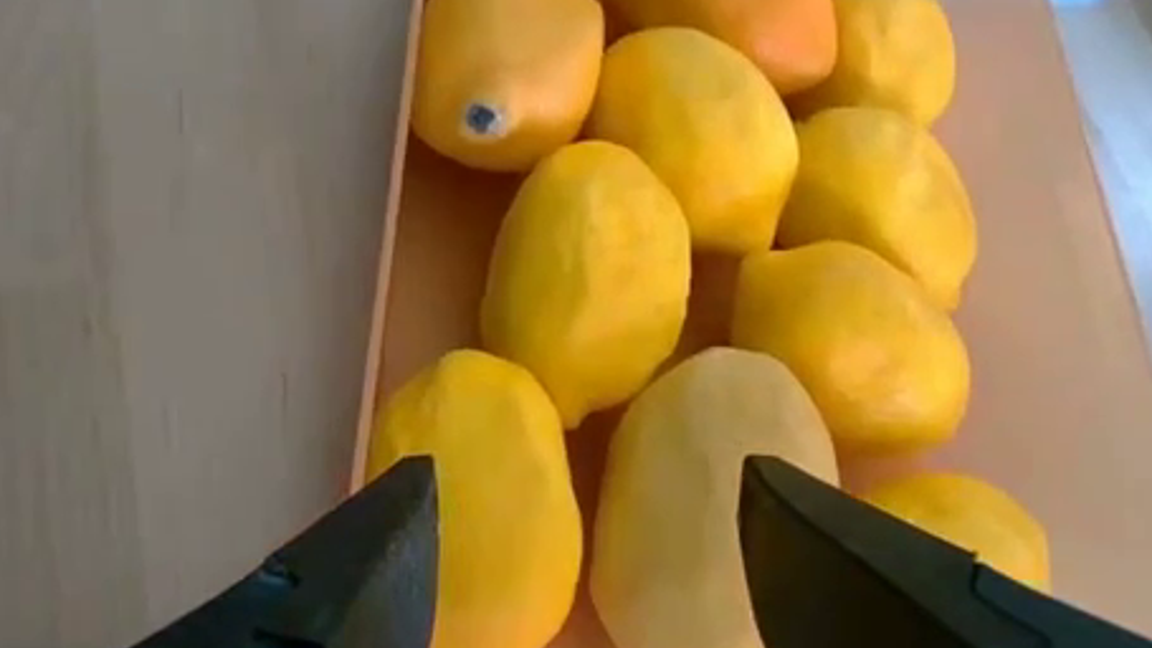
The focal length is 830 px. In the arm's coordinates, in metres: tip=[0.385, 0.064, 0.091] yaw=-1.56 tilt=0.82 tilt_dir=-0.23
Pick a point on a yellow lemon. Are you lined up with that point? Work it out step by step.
Yellow lemon: pixel (836, 312)
Spot straight below the gripper: (490, 580)
Offset right in the picture: about 0.089 m
Offset up in the picture: about 0.070 m
Picture right, in the arm's axes = (cos(yaw), sin(yaw)) = (cos(-1.56), sin(-1.56)) = (0.011, -1.000)
Picture up, in the arm's axes = (-sin(yaw), cos(yaw)) = (1.000, 0.011)
Move = offset right * picture right + offset up * picture up = 0.089 * (0.011, -1.000) + 0.070 * (1.000, 0.011) = (0.071, -0.088) m
Target = tip + move = (0.385, 0.064) + (0.071, -0.088) = (0.456, -0.024) m
Distance to move = sqrt(0.071^2 + (-0.088)^2) = 0.113 m
Lined up (within 0.02 m)? 0.113 >= 0.02, so no
